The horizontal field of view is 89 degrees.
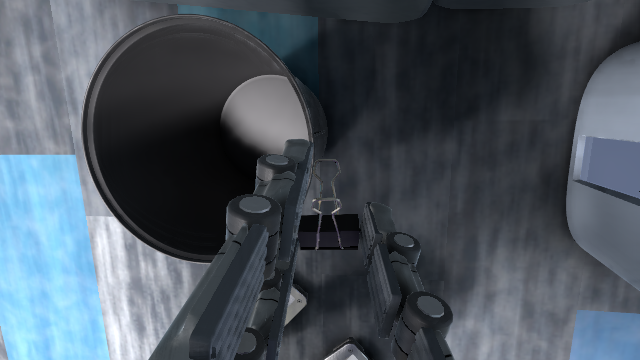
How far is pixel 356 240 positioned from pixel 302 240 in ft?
0.094

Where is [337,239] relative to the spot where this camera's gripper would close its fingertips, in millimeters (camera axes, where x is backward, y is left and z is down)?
(-22, -3, 6)

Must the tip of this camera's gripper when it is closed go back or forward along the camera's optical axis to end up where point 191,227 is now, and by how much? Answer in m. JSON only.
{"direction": "forward", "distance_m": 0.246}

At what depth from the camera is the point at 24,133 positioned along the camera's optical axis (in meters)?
0.652

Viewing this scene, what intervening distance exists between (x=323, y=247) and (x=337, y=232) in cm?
2.1

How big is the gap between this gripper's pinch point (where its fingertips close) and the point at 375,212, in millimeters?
23

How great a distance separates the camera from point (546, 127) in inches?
20.17

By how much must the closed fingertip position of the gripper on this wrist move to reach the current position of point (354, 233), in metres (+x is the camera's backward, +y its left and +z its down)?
(-0.017, -0.012, 0.002)

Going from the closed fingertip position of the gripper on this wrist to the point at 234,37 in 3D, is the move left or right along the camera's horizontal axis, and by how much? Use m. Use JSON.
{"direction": "left", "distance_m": 0.090}

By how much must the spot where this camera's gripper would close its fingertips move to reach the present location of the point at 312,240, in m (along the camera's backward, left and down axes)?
(-0.023, 0.010, 0.007)

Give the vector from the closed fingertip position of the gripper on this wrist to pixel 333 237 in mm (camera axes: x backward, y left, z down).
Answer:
(-20, -1, 4)

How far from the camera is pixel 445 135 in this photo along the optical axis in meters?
0.537

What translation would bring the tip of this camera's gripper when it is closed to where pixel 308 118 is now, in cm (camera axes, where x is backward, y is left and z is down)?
(-14.2, 1.6, -8.1)

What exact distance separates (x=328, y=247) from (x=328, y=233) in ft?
0.052

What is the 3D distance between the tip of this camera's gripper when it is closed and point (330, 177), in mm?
428

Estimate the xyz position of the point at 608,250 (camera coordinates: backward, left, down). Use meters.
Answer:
(-0.426, -0.374, 0.091)

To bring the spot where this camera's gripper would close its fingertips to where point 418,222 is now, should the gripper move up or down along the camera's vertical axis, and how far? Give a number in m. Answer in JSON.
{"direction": "down", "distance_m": 0.048}

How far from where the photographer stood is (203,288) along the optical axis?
62 millimetres

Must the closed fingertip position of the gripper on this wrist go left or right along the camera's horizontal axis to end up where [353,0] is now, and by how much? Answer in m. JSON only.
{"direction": "right", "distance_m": 0.033}

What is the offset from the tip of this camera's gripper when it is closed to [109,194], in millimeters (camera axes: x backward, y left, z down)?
(-197, 230, -10)
